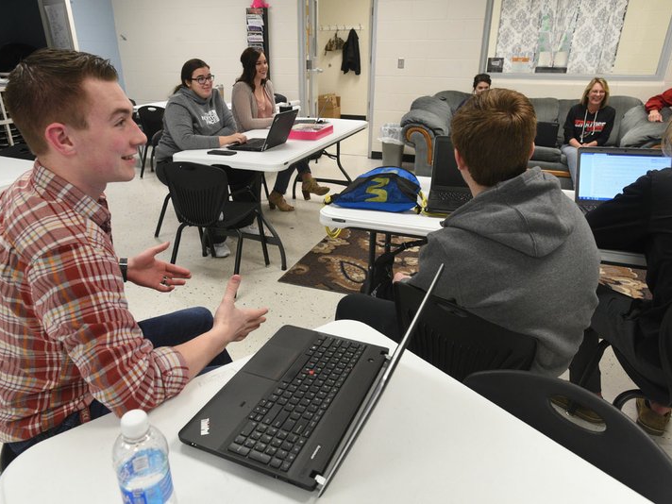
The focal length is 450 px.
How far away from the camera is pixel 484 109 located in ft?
3.89

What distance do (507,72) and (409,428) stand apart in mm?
5403

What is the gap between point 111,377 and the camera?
2.35 feet

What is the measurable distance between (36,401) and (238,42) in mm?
6416

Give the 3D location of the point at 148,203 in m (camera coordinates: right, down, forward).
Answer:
(-1.80, -0.47, 4.25)

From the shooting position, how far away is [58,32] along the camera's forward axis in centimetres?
601

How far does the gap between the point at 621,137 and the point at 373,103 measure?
2808 mm

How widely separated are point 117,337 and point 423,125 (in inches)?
165

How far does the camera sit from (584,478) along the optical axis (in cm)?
70

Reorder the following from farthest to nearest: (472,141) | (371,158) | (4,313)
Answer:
(371,158) → (472,141) → (4,313)

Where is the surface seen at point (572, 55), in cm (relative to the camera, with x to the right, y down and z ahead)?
(259, -215, 497)

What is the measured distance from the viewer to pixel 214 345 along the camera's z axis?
885 mm

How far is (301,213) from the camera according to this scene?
3965 mm

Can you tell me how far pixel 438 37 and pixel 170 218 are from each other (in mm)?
3751

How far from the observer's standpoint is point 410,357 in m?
0.97

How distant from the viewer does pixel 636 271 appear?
118 inches

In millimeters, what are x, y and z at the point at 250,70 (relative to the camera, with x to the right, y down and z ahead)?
(-666, -1412, 3468)

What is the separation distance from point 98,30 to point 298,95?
10.5 ft

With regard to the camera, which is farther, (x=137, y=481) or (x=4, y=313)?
(x=4, y=313)

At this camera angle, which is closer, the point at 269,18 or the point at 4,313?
the point at 4,313

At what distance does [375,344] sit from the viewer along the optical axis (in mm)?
990

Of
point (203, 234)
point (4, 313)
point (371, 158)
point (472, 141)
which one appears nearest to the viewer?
point (4, 313)

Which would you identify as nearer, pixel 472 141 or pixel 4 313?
pixel 4 313
